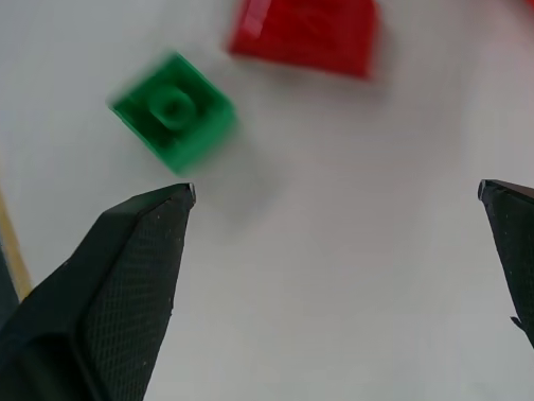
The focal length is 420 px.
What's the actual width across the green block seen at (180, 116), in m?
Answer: around 0.038 m
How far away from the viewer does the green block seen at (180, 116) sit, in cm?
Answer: around 16.3 cm
